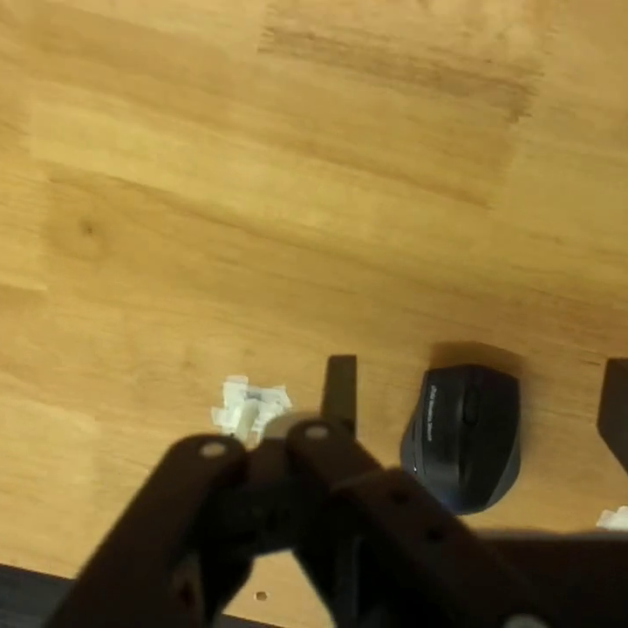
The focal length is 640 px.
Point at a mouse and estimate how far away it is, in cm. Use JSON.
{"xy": [466, 436], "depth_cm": 35.0}
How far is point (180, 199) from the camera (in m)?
0.343
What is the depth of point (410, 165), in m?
0.328
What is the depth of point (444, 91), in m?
0.313
